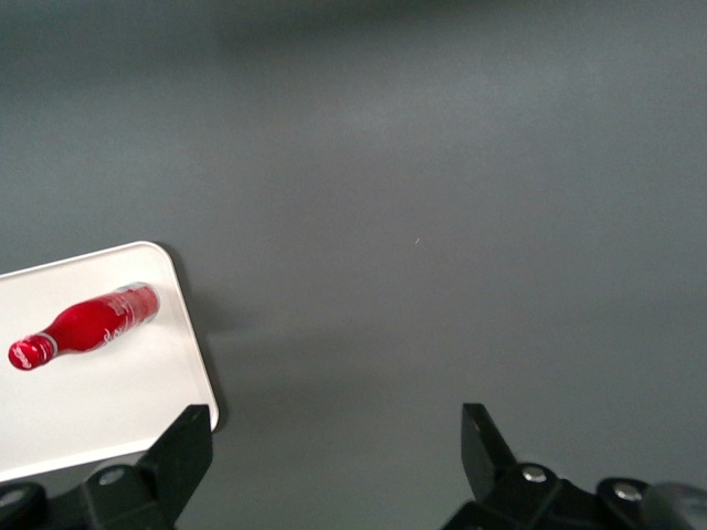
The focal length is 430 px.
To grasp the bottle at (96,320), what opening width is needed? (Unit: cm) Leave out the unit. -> 5.0
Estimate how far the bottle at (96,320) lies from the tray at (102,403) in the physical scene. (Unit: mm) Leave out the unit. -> 202
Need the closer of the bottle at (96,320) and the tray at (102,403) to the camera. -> bottle
